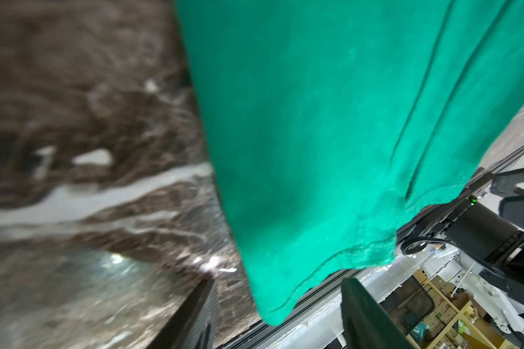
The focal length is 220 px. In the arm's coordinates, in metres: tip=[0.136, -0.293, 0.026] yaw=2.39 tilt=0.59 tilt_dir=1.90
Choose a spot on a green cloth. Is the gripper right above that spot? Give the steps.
Green cloth: at (362, 80)
Where the gripper would land: (266, 266)
Gap right in the picture: about 0.038 m
Gap up in the picture: about 0.075 m
Picture right, in the arm's axes = (cos(yaw), sin(yaw)) = (cos(2.39), sin(2.39)) = (-0.731, 0.683)
Picture up, in the arm's axes = (-sin(yaw), cos(yaw)) = (-0.683, -0.731)
Move = gap right * picture right + gap up * picture up = 0.038 * (-0.731, 0.683) + 0.075 * (-0.683, -0.731) = (-0.079, -0.029) m
New position = tip + move = (0.136, -0.293) + (-0.079, -0.029) = (0.057, -0.322) m
Distance to move = sqrt((-0.079)^2 + (-0.029)^2) = 0.084 m
Lined up (within 0.02 m)? 0.084 >= 0.02, so no
